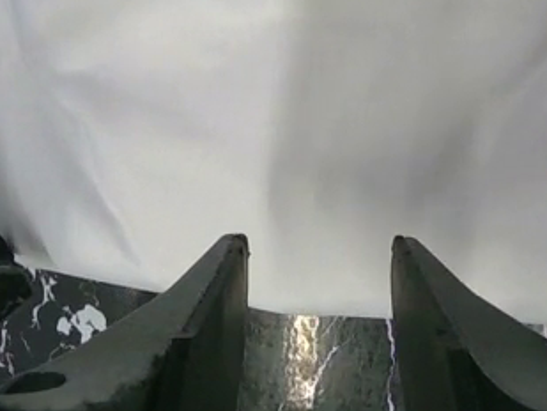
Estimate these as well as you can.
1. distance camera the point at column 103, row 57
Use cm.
I'd say 18.6 centimeters.
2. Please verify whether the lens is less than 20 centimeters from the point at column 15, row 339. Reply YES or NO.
NO
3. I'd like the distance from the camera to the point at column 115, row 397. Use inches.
2.7 inches or so.
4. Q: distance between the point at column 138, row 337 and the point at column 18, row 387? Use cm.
They're about 2.0 centimeters apart.
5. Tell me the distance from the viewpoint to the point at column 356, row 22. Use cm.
16.2 centimeters from the camera.
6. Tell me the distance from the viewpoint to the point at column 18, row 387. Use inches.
Estimated at 2.9 inches.
